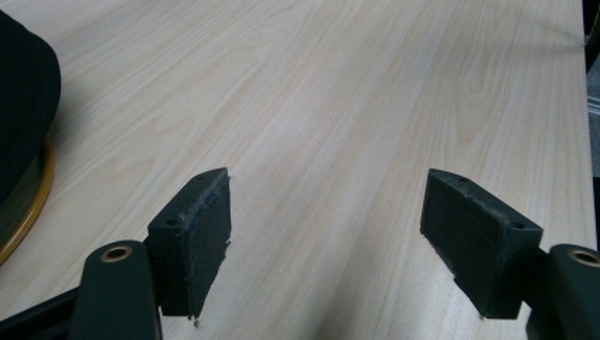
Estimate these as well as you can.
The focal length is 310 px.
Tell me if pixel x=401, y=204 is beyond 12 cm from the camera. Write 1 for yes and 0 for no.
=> 1
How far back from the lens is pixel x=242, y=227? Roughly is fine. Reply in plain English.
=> It's roughly 16 cm from the lens.
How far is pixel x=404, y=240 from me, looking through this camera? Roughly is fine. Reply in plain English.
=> I'd estimate 15 cm.
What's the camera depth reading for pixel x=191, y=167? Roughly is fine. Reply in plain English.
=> Its depth is about 18 cm.
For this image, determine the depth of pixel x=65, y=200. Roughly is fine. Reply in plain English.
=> Close to 17 cm.
